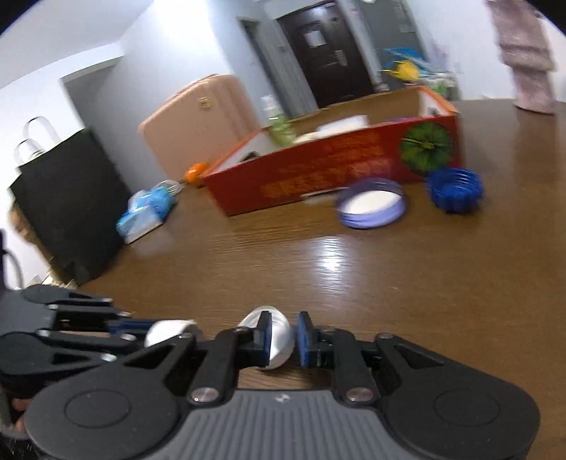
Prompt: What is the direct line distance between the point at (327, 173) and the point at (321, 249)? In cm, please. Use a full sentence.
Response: The estimated distance from the point at (321, 249) to the point at (327, 173) is 9.6 centimeters.

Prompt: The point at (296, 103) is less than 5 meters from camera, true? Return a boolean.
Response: True

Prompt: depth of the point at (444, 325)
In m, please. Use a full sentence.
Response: Looking through the camera, the point at (444, 325) is about 0.130 meters away.

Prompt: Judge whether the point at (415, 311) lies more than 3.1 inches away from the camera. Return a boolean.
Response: True

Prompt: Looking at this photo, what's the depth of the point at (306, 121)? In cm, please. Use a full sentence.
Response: From the lens, the point at (306, 121) is about 44.8 centimeters away.

